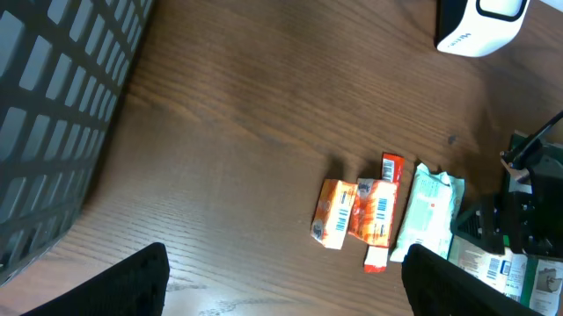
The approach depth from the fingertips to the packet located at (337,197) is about 192 mm.
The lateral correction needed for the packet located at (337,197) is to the right.
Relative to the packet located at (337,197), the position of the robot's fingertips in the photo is lower.
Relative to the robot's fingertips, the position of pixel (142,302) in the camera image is lower.
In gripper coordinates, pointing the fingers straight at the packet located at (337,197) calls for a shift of 59 mm to the right and 105 mm down.
